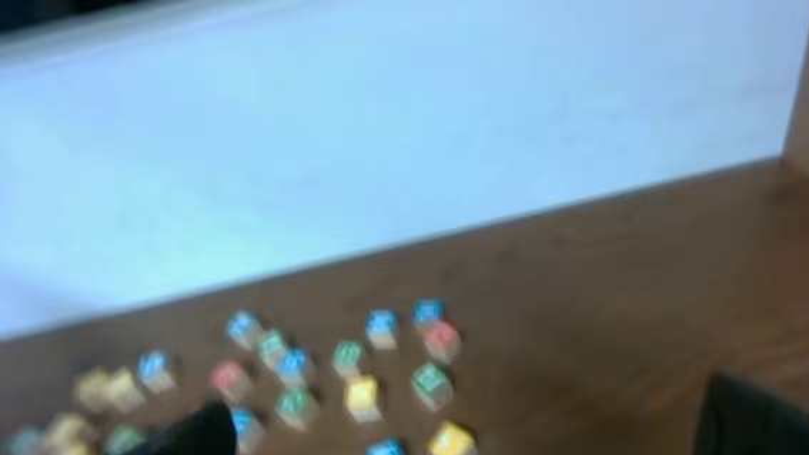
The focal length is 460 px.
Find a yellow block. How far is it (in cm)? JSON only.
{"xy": [451, 442], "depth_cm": 43.3}
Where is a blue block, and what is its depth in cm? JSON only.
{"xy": [385, 454], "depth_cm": 43.4}
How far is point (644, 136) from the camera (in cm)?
67.8
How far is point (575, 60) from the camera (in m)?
0.59
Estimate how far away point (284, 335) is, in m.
0.62
